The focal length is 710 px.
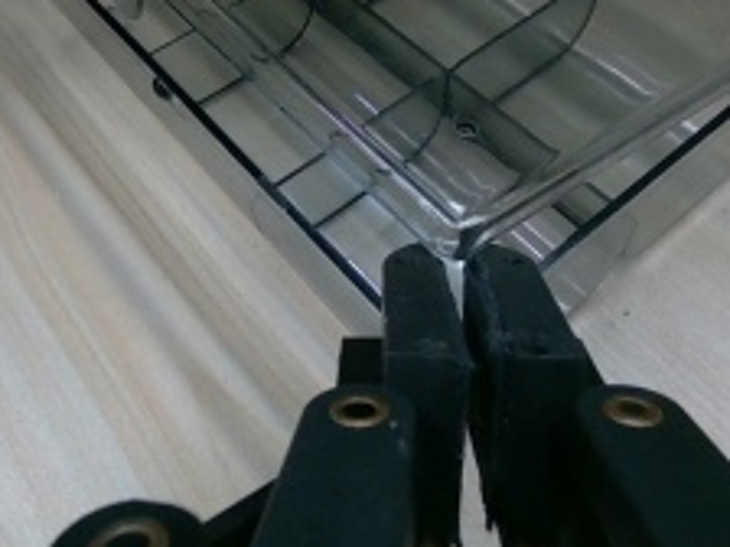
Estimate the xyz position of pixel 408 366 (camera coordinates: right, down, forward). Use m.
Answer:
(0.005, 0.010, 0.075)

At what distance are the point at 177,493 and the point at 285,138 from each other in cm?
10.0

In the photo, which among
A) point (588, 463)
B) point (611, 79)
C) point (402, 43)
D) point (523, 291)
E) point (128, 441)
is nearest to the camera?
point (588, 463)

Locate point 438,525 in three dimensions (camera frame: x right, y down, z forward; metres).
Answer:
(0.008, 0.027, 0.075)

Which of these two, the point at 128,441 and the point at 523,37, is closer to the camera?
the point at 128,441

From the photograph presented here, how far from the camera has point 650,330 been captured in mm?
167

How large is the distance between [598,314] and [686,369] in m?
0.023

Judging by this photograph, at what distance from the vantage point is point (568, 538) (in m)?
0.073

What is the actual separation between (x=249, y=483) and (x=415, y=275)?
8.1 centimetres

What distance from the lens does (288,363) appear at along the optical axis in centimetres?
17.0

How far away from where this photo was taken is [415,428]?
0.247ft

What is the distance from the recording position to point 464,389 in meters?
0.075

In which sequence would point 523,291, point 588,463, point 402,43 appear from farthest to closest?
point 402,43
point 523,291
point 588,463

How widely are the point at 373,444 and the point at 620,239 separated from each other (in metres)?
0.101

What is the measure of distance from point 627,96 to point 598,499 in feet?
0.544

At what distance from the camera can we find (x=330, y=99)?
20.9cm

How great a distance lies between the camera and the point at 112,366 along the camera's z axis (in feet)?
0.568

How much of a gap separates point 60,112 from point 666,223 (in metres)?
0.177

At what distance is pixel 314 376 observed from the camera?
0.551 feet

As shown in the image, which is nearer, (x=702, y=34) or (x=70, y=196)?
(x=702, y=34)

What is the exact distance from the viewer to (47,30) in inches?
9.30

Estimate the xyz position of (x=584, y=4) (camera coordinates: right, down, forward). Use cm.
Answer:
(6.4, -7.9, 20.2)

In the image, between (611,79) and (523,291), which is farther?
(611,79)
